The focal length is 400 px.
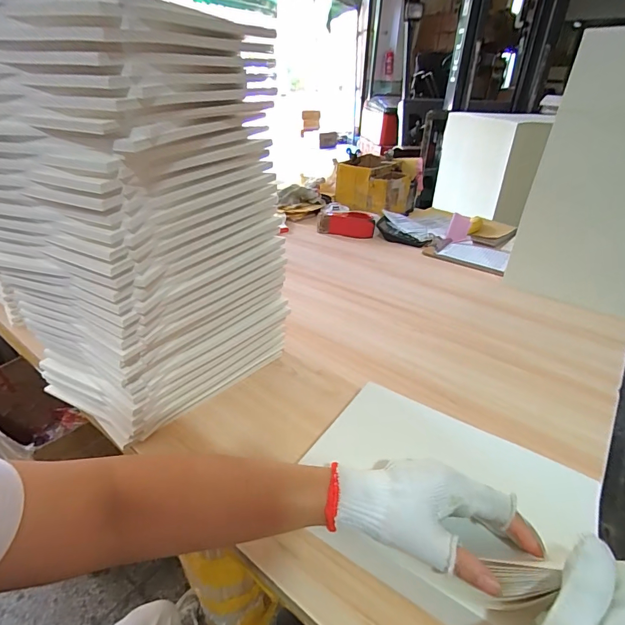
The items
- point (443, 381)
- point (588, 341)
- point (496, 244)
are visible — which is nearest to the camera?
point (443, 381)

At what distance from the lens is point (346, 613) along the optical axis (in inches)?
13.26

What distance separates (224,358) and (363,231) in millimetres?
701

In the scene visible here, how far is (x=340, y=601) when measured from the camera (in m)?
0.34

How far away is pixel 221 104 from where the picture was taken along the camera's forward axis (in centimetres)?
40.2

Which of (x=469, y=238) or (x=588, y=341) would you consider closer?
(x=588, y=341)

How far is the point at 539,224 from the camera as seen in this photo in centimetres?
82.4

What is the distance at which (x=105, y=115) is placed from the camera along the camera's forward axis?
29.4cm

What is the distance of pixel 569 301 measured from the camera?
0.83m

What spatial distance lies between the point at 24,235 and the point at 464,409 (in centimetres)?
56.1

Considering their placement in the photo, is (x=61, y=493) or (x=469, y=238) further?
(x=469, y=238)

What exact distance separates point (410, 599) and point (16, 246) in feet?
1.61

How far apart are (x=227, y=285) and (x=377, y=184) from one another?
83.6 cm

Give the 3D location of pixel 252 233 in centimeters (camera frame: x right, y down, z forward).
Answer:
(-7.7, -10.1, 51.2)

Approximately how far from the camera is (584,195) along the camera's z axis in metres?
0.74

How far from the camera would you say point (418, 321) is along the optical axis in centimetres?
74.8

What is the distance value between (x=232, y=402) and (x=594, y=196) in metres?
0.74

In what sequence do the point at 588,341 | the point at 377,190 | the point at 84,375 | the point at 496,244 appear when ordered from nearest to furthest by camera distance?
the point at 84,375 < the point at 588,341 < the point at 496,244 < the point at 377,190

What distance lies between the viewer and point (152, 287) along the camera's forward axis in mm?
389

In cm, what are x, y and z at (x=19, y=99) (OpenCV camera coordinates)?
(-23.0, -16.7, 31.1)

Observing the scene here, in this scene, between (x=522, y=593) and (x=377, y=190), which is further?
(x=377, y=190)

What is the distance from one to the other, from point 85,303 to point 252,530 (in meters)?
0.27

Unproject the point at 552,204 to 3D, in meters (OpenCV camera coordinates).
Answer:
(0.473, -0.213, 0.782)
